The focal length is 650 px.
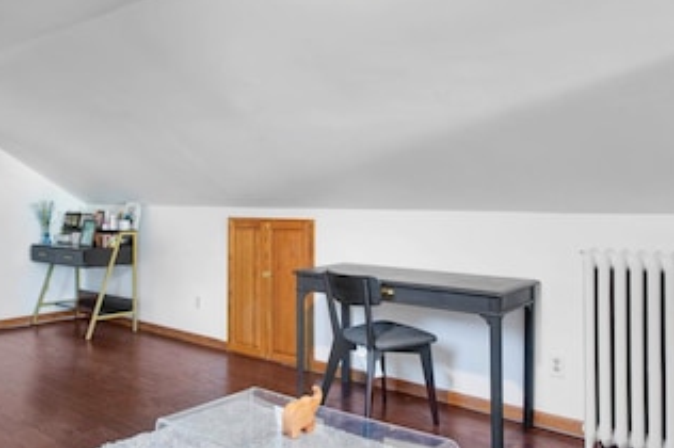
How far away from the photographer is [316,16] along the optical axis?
9.07 ft

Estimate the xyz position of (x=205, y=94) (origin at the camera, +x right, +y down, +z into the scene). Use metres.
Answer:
(-0.74, -0.73, 3.58)

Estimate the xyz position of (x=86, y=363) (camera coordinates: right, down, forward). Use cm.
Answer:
(-180, 100, 446)

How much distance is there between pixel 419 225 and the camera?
13.5 ft

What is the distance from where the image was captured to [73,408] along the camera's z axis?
3484 millimetres

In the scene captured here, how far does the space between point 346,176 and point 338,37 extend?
1249 millimetres

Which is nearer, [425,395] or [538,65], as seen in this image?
[538,65]

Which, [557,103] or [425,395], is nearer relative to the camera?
[557,103]

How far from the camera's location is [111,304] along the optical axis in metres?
5.79

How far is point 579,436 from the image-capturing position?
3.49 m

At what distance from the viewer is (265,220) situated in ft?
15.9

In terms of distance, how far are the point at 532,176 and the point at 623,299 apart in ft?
2.30

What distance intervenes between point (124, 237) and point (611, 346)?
3.90 m

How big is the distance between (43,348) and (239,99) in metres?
2.76

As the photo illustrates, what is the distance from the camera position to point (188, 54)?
10.7 ft

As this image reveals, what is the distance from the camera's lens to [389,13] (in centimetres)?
265

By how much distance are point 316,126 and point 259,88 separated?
0.40 m

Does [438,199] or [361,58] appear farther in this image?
[438,199]

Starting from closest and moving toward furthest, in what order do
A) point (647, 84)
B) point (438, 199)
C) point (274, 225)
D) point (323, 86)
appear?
point (647, 84) < point (323, 86) < point (438, 199) < point (274, 225)

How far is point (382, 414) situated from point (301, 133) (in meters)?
1.64

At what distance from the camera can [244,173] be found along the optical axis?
4388 millimetres

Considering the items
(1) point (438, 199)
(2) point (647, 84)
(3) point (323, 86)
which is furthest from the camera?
(1) point (438, 199)

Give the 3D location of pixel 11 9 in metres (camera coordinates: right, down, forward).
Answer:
(-1.62, -1.07, 3.04)
